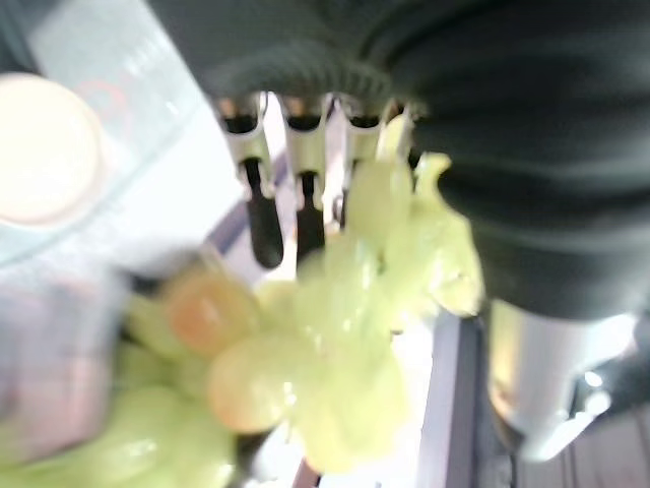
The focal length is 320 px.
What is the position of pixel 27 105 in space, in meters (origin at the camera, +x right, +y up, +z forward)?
(-0.366, 0.193, 0.382)

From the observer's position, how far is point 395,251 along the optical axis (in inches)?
4.45

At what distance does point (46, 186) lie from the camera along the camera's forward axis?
1.439 feet

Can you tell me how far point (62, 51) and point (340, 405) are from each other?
1.921ft

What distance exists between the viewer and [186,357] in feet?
0.33

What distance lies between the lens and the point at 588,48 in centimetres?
2.9

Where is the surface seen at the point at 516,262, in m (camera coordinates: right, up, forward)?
(0.041, 0.001, 0.072)

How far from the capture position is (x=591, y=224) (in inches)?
1.57

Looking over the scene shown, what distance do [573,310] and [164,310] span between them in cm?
11.3

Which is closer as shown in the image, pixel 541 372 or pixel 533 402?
pixel 541 372

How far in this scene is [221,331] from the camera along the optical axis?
100mm

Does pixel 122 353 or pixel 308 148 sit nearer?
pixel 122 353

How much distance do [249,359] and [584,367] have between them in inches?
3.59

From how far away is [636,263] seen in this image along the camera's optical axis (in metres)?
0.07

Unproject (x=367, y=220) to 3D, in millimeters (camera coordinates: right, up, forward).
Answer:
(13, 16, 116)

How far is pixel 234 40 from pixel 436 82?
0.109 feet

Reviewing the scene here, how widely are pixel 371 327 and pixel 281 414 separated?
37mm

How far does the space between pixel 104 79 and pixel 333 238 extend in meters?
0.57

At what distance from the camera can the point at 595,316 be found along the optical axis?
71 millimetres

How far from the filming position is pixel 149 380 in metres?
0.10

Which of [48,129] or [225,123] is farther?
[48,129]

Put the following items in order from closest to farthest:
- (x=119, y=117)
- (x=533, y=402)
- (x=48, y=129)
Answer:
1. (x=533, y=402)
2. (x=48, y=129)
3. (x=119, y=117)

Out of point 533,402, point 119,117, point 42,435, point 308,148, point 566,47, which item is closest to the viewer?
point 566,47
